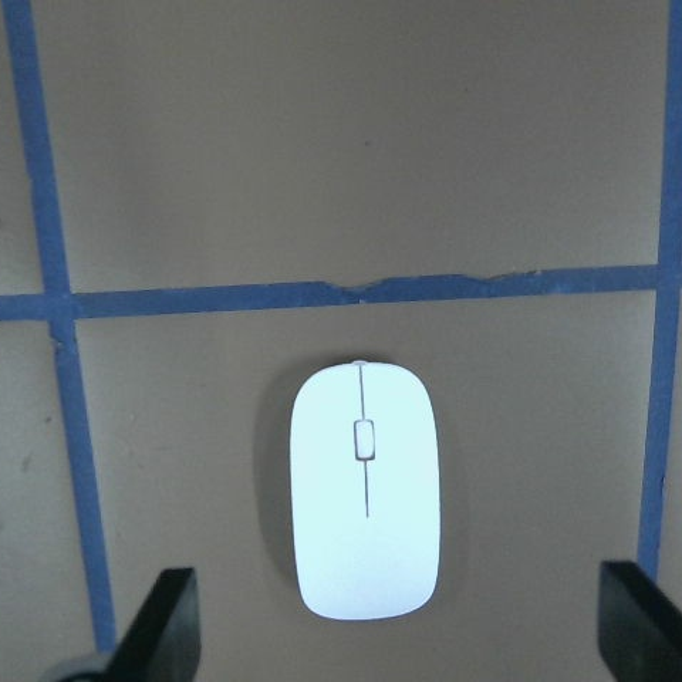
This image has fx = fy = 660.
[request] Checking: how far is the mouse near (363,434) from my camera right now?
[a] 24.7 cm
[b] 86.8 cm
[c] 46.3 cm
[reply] [a] 24.7 cm
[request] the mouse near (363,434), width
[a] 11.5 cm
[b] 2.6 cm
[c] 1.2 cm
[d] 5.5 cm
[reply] [d] 5.5 cm
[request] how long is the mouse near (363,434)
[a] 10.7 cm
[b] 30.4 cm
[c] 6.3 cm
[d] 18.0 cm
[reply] [a] 10.7 cm
